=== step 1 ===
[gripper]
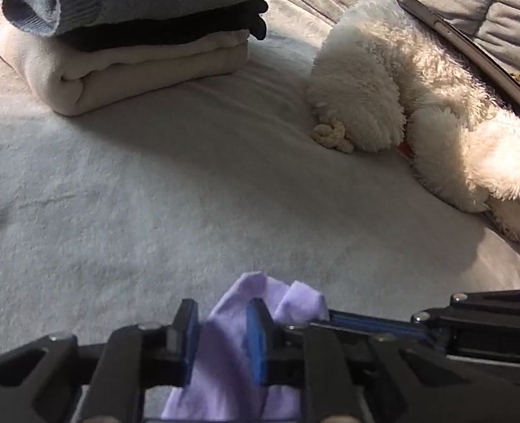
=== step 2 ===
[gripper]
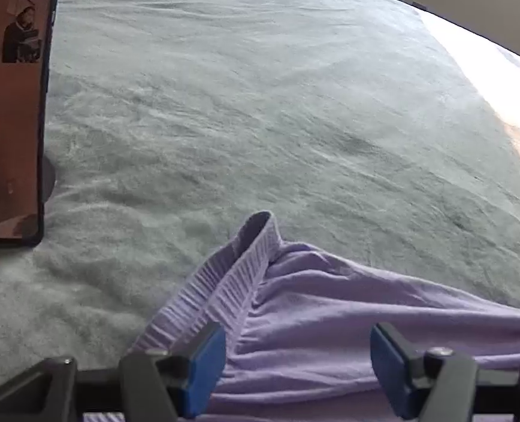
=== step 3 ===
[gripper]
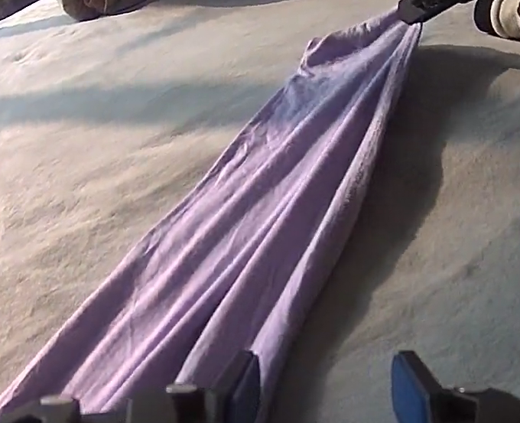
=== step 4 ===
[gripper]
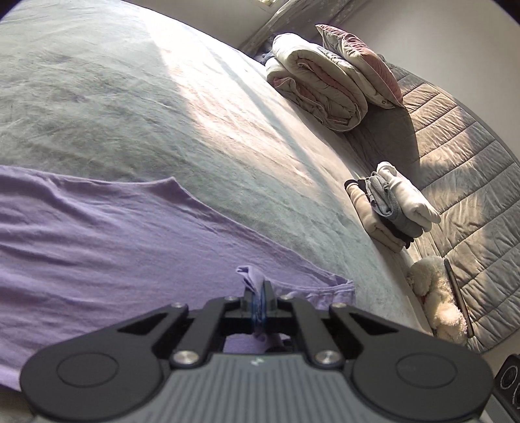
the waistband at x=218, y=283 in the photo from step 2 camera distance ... 0.227 metres
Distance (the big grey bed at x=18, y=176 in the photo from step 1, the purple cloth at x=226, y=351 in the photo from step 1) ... 0.132 metres
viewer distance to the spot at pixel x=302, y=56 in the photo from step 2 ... 0.573 metres
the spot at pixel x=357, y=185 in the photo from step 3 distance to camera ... 0.268 metres
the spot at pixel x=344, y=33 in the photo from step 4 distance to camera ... 0.940 metres
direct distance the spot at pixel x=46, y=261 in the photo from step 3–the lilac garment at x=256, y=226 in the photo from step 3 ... 0.123 metres
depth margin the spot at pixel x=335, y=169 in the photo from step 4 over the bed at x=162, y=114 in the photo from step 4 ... 0.365 metres
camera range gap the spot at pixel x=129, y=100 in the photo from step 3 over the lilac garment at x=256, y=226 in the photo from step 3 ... 0.199 metres
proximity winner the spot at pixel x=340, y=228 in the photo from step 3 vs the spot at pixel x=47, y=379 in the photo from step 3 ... the spot at pixel x=47, y=379 in the photo from step 3
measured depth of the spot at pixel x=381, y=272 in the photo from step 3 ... 0.229 metres
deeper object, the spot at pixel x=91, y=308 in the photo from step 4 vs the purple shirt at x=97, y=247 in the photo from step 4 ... the purple shirt at x=97, y=247 in the photo from step 4
